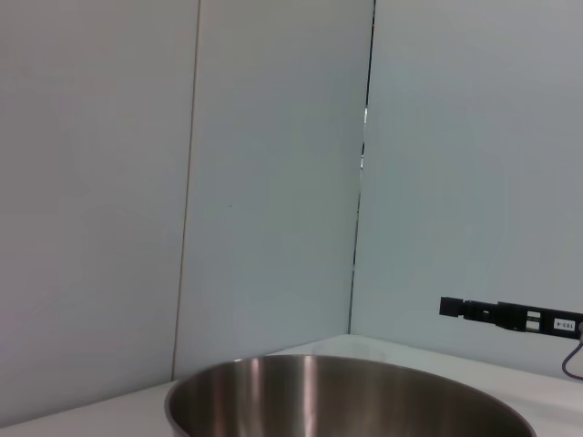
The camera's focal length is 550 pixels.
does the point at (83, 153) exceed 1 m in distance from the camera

no

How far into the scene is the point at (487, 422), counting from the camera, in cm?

36.7

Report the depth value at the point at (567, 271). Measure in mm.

782

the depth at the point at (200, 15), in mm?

643

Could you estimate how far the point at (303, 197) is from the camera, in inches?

32.8

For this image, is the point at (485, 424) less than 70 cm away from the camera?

yes

